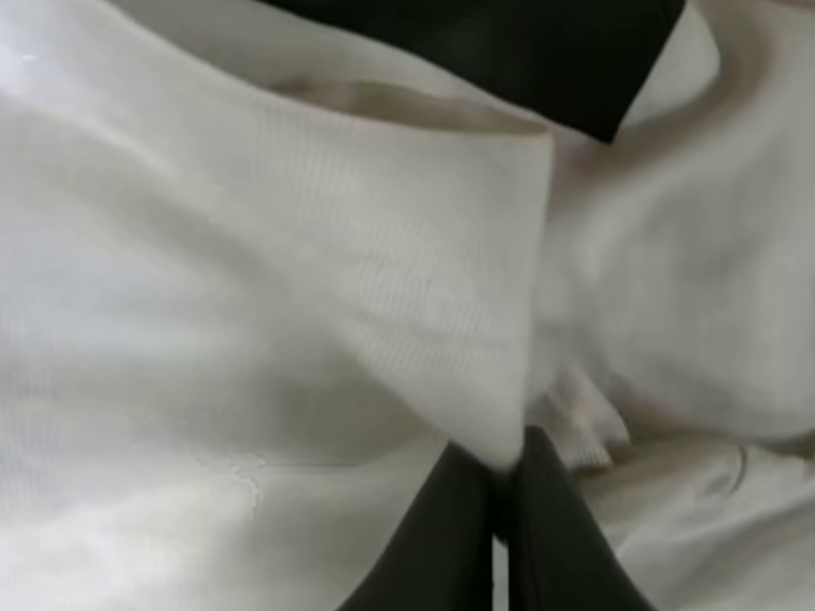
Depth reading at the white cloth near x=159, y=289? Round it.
Approximately 4 inches.
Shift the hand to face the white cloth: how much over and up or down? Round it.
Correction is 2 inches left and 1 inch up.
